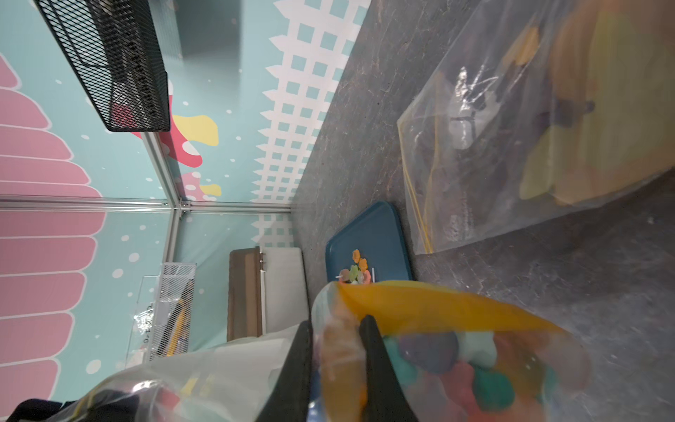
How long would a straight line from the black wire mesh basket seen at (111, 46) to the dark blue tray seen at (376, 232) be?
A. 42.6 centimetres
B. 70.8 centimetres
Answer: A.
